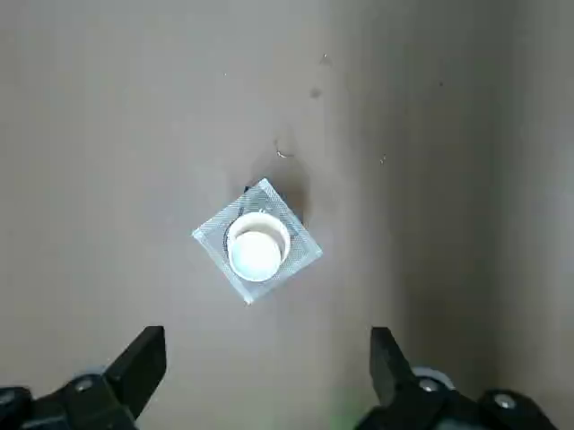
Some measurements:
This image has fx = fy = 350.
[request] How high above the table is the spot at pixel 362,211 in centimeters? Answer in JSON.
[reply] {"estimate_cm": 0.0}
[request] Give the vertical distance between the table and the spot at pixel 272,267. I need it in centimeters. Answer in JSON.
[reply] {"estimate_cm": 15.4}
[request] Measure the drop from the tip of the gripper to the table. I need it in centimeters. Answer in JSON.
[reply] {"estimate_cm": 43.2}
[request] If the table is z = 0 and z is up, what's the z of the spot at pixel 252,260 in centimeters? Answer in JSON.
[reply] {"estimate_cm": 15.3}
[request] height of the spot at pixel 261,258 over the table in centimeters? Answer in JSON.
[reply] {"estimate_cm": 15.3}
